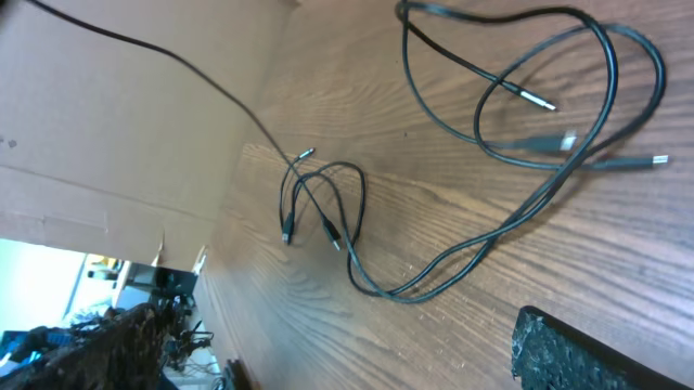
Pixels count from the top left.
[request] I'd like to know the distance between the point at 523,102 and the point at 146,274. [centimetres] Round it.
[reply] Somewhere around 372 cm.
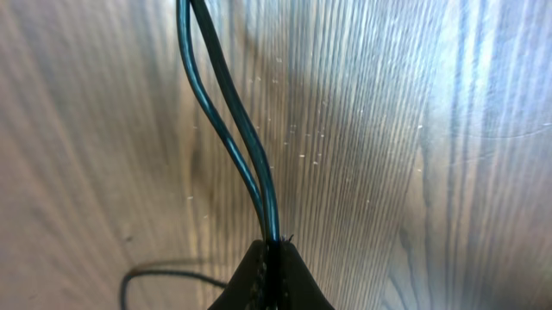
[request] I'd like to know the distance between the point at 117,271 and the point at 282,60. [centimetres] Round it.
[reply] Somewhere around 22 cm.
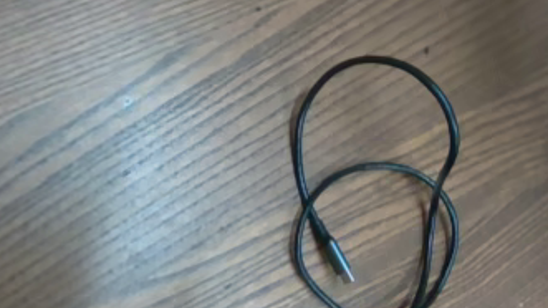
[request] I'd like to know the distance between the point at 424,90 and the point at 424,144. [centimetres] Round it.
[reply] Somewhere around 4 cm.
